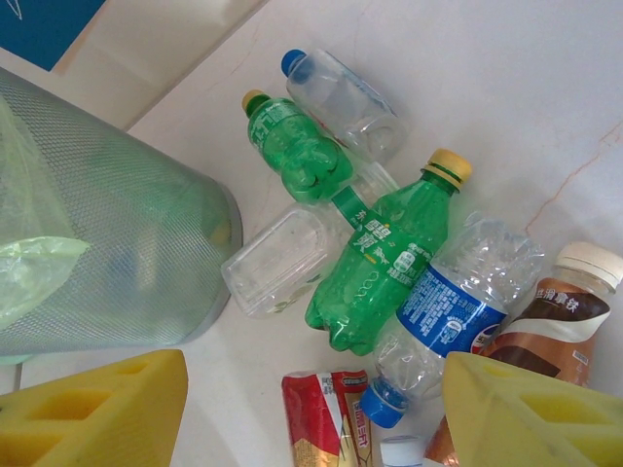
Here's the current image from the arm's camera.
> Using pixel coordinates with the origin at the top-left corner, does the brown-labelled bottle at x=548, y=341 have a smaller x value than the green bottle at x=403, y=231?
no
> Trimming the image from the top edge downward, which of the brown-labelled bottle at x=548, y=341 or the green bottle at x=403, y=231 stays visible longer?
the brown-labelled bottle
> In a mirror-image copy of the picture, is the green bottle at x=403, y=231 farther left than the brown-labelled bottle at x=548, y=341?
no
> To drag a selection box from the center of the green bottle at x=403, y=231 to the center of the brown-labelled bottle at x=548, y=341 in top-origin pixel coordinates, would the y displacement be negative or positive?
positive
